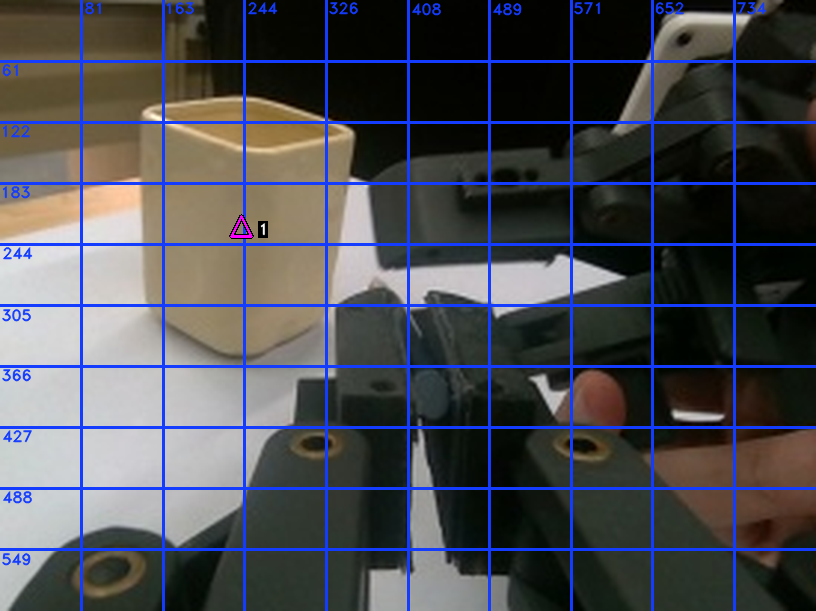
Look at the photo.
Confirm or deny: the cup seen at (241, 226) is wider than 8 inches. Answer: No.
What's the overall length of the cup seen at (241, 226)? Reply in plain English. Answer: Physically, the cup seen at (241, 226) is about 5.6 inches in length.
